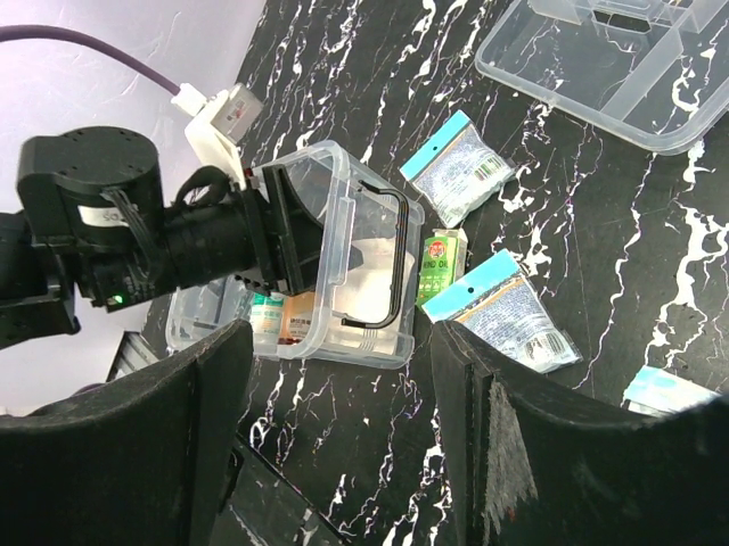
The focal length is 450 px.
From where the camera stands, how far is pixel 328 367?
0.446m

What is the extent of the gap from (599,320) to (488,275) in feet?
0.275

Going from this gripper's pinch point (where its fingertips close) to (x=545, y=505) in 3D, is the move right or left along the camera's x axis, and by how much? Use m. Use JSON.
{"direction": "right", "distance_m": 0.034}

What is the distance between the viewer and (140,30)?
67.4cm

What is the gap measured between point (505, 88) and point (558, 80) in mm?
48

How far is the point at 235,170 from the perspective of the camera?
0.318 m

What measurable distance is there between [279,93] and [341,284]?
1.489ft

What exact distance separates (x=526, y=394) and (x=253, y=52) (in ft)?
2.622

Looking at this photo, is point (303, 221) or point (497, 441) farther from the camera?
point (303, 221)

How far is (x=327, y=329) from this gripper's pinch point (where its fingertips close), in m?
0.154

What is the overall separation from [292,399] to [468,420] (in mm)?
394

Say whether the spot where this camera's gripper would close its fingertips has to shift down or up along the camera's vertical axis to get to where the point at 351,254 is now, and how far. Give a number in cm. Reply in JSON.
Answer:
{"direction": "up", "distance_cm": 3.4}

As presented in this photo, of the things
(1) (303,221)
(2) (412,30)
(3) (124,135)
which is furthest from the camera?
(2) (412,30)

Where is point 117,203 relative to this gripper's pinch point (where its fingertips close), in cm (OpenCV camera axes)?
(-12.7, -5.7, 9.3)

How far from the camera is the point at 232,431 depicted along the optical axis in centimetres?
12.5

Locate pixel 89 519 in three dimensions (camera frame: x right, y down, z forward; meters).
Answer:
(-0.038, 0.033, 0.061)

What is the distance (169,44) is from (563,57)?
61.3cm

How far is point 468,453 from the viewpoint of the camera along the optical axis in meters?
0.101

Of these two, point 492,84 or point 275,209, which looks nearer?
point 275,209

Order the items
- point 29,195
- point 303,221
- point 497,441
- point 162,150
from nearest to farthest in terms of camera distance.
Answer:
point 497,441, point 29,195, point 303,221, point 162,150

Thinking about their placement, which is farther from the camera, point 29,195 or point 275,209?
point 275,209

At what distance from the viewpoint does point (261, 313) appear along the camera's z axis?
0.467 meters

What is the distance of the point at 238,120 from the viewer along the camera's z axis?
0.319 metres

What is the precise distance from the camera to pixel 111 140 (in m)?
0.255

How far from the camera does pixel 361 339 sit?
0.334m

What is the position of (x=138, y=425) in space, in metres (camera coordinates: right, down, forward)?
(-0.036, 0.024, 0.070)

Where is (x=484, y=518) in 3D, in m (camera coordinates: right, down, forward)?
(0.024, 0.049, 0.090)
